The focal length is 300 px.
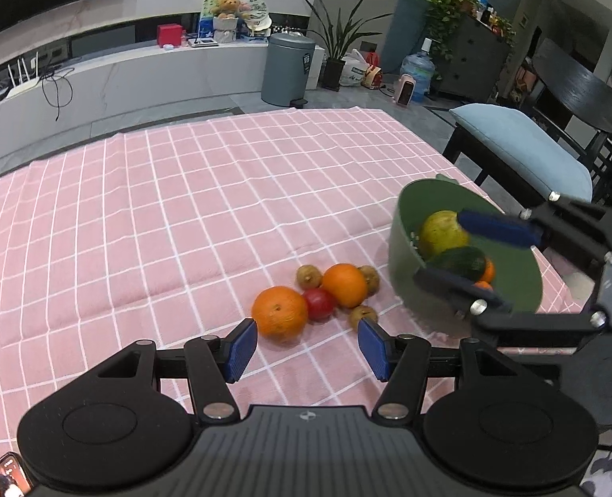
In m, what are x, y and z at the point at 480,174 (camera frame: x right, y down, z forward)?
(0.727, -0.311, 1.049)

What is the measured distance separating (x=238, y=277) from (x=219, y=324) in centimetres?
5.3

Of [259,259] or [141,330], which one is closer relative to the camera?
[141,330]

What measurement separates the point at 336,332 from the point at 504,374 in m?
0.20

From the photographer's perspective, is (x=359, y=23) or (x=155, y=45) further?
(x=359, y=23)

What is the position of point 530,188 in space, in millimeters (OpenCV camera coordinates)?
(533, -147, 544)

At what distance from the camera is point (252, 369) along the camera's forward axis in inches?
8.91

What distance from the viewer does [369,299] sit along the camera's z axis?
0.967ft

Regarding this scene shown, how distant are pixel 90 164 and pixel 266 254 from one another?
0.32 m

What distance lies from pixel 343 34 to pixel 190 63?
40.28 inches

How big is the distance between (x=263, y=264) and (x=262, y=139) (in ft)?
0.83

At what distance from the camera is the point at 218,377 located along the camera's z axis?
74mm

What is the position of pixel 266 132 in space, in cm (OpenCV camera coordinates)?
(-6.8, -19.9, 47.6)

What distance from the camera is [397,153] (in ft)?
1.71

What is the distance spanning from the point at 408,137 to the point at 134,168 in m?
0.54

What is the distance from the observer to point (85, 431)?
41 millimetres

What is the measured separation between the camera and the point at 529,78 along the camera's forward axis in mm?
3121

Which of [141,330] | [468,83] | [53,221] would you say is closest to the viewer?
[141,330]

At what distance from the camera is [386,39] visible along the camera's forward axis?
6.473 feet

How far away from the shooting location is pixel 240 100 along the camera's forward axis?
149.9 centimetres

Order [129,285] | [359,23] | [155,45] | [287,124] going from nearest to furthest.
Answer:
1. [129,285]
2. [287,124]
3. [155,45]
4. [359,23]

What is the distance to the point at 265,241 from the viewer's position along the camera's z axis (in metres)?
0.32
